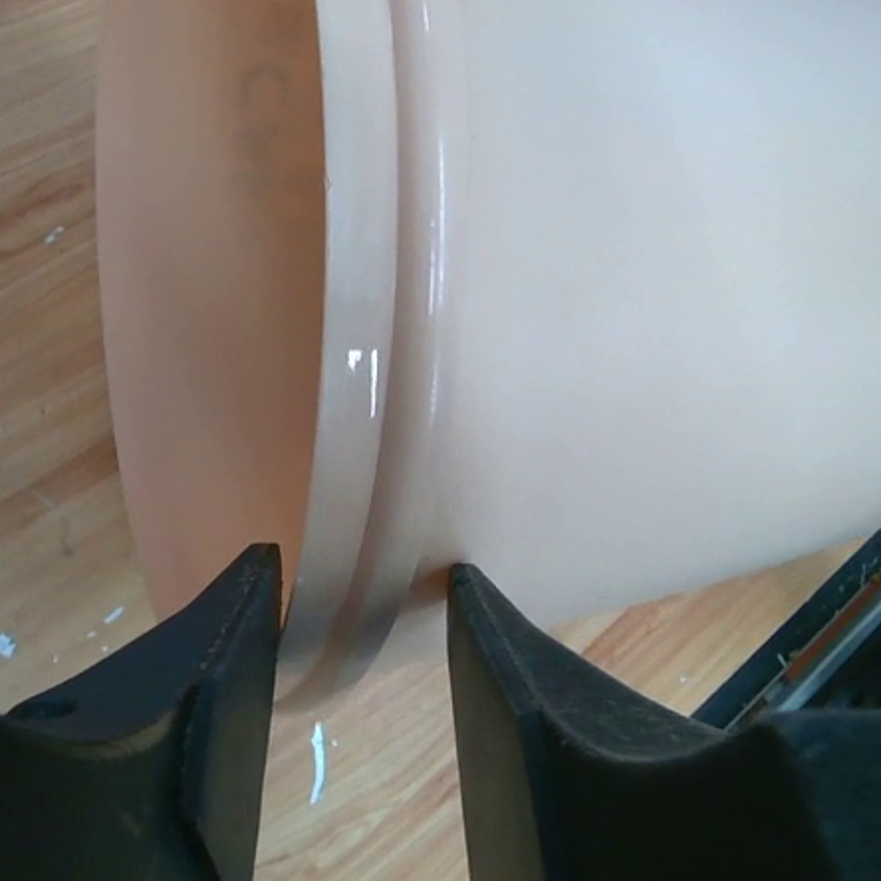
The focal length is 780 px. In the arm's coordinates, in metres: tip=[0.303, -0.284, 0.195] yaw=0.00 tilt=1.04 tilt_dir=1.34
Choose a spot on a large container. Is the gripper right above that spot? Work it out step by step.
Large container: pixel (588, 298)
Where the gripper would land: (365, 575)
Error right in the picture ≈ 0.024 m
Error up in the picture ≈ 0.046 m
Picture right, in the arm's axes = (cos(yaw), sin(yaw)) = (cos(0.00), sin(0.00)) = (1.000, 0.000)
Picture up, in the arm's axes = (-sin(yaw), cos(yaw)) = (0.000, 1.000)
Move = error right × picture right + error up × picture up = 0.024 × (1.000, 0.000) + 0.046 × (0.000, 1.000) = (0.024, 0.046) m
Goal = tip + move = (0.303, -0.284) + (0.024, 0.046) = (0.327, -0.238) m
Distance to move = √(0.024² + 0.046²) = 0.052 m
Lined up (within 0.02 m)? 0.052 ≥ 0.02, so no
